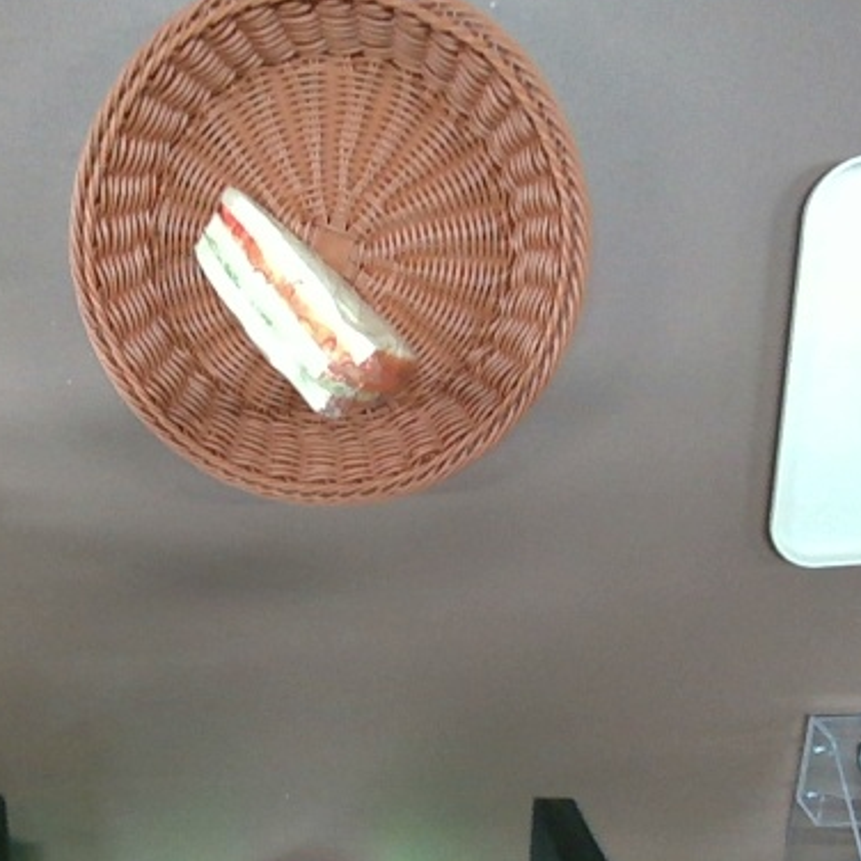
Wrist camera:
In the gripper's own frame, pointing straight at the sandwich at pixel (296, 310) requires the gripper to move up.
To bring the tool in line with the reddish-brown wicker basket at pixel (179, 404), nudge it left.
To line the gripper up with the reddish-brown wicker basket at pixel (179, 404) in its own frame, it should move 8.7 centimeters to the left and 6.3 centimeters up.
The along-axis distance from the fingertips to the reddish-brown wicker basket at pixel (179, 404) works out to 40.8 centimeters.
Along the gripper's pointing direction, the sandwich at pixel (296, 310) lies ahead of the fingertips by 33.4 centimeters.
